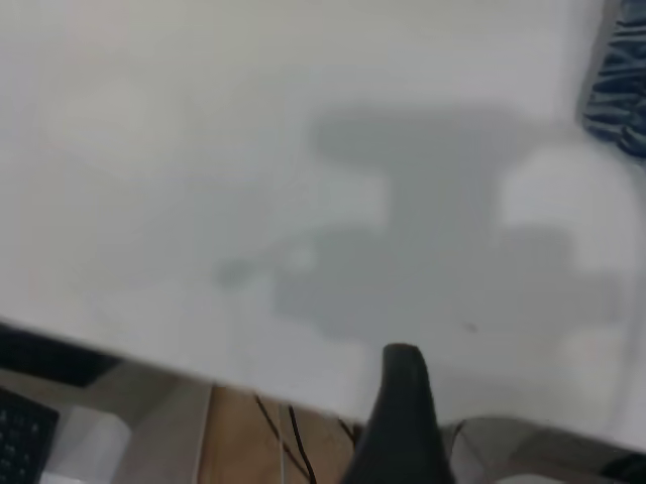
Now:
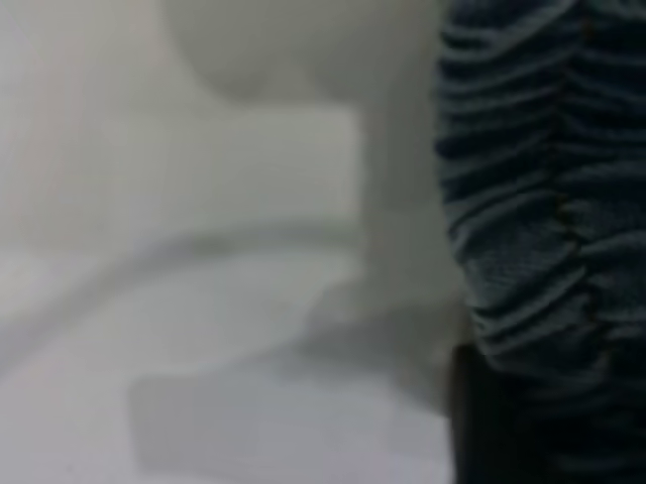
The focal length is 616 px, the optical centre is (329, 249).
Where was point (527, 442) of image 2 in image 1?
on the gripper
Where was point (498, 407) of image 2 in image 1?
on the gripper
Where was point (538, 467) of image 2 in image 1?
on the gripper
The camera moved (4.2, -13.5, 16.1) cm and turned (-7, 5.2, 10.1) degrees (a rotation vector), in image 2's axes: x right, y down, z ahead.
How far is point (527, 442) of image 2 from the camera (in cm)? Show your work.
Same point in image 1: it moves with the camera, so can't triangulate
Depth by eye ~ 9.2 cm
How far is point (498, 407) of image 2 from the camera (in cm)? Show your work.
Same point in image 1: it moves with the camera, so can't triangulate
Depth by eye ~ 10.0 cm
